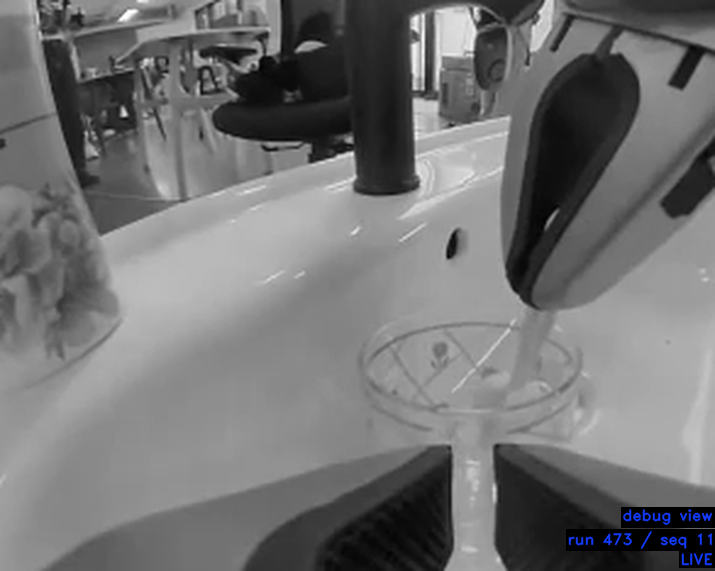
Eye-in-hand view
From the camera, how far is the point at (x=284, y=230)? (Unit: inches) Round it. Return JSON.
{"value_in": 8}
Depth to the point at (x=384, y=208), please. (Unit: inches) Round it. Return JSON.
{"value_in": 9}
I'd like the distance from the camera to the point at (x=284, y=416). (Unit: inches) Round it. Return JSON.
{"value_in": 6}
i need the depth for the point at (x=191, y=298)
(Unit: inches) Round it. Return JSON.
{"value_in": 6}
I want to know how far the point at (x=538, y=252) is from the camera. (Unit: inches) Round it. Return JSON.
{"value_in": 5}
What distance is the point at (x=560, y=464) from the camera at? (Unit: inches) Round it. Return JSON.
{"value_in": 3}
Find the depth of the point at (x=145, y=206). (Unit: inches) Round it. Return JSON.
{"value_in": 71}
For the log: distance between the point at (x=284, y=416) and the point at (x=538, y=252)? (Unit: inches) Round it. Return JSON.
{"value_in": 5}
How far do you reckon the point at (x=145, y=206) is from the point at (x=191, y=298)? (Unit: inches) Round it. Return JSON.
{"value_in": 77}
